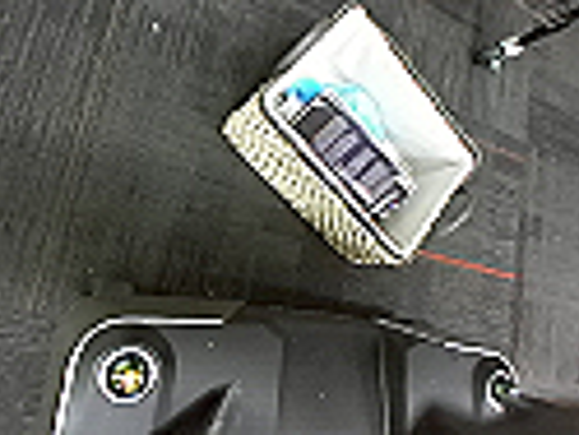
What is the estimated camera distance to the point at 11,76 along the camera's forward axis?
0.648 meters

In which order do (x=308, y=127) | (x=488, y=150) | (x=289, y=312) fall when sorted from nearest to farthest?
(x=289, y=312) → (x=308, y=127) → (x=488, y=150)

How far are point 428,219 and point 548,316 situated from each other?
64.2 cm

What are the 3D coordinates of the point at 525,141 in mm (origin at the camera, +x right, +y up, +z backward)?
(657, 212, -1153)

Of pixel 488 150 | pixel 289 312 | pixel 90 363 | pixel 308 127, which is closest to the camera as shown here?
pixel 90 363

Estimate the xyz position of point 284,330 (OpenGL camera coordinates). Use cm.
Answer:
(-0.6, -15.4, -55.9)

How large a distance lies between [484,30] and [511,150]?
335 mm

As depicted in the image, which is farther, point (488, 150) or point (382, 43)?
point (488, 150)

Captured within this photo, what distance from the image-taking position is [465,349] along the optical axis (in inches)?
24.67

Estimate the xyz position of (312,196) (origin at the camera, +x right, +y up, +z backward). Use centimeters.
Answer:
(4.1, 3.6, -73.5)

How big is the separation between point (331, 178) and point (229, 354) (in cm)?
32.6

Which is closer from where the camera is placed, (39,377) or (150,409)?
(150,409)

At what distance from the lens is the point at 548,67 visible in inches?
48.50

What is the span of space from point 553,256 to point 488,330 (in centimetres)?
32.6

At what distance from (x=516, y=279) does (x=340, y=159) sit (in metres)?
0.655

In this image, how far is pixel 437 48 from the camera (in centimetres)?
105.1

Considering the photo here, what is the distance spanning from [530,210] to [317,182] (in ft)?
2.489

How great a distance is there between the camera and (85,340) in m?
0.412

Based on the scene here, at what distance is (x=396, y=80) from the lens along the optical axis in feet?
2.563

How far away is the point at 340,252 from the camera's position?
2.794ft

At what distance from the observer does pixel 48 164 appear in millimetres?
656

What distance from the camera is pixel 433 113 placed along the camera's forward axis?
2.563 feet

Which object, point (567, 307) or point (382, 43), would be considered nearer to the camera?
point (382, 43)
